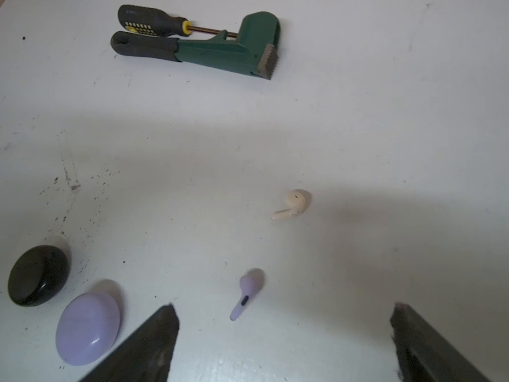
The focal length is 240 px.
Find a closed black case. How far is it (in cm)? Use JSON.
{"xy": [38, 275], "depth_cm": 21.4}
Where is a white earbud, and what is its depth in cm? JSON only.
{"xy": [294, 203], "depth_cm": 20.3}
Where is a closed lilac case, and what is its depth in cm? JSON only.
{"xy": [87, 327], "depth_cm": 18.8}
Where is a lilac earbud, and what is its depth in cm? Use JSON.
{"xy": [245, 296], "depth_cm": 18.3}
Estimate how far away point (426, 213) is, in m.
0.181
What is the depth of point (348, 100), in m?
0.225
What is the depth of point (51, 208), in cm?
26.0
